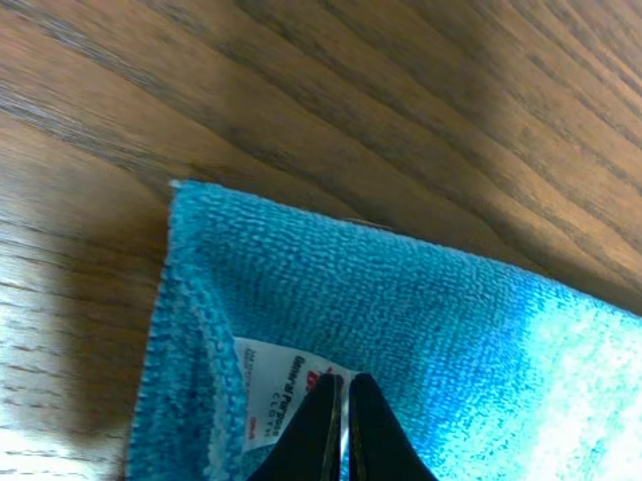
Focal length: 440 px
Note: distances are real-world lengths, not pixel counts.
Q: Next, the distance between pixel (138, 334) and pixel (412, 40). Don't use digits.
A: nine centimetres
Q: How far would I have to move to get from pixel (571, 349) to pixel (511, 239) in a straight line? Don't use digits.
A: four centimetres
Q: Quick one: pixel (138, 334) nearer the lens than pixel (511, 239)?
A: yes
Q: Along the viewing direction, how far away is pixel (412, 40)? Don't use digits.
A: ten centimetres
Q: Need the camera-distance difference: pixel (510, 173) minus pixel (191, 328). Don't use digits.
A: three centimetres
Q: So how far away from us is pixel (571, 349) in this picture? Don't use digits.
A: twelve centimetres
